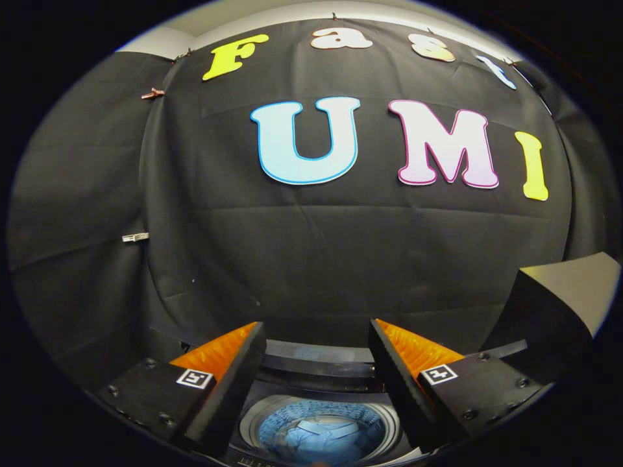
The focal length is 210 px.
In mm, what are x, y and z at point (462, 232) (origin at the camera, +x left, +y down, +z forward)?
(-457, -9, 530)

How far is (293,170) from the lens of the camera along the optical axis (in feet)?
1.89

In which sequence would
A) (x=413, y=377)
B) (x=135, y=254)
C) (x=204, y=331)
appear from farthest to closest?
(x=204, y=331), (x=135, y=254), (x=413, y=377)

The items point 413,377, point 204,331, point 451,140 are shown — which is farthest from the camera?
point 204,331

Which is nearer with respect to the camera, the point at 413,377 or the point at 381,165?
the point at 413,377

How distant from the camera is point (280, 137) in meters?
0.56

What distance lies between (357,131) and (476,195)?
422mm

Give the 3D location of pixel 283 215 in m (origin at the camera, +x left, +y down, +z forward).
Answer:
(0.079, -0.061, 0.600)

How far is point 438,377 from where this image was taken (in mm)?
55

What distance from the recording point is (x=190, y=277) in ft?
2.27

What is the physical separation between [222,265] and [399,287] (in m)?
0.57

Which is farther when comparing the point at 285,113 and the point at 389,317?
the point at 389,317

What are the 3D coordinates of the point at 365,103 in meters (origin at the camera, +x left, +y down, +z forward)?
(-0.155, -0.449, 0.508)

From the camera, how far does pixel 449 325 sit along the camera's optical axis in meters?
0.58

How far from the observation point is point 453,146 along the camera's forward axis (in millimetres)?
481

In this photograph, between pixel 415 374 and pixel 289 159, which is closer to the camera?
pixel 415 374

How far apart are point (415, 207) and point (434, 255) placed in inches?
6.97

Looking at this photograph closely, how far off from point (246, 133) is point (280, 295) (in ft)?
1.96

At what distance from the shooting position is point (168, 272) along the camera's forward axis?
662mm

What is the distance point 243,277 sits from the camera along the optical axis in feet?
2.14

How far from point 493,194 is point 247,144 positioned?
791 mm

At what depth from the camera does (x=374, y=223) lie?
1.879ft

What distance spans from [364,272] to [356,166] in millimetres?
350
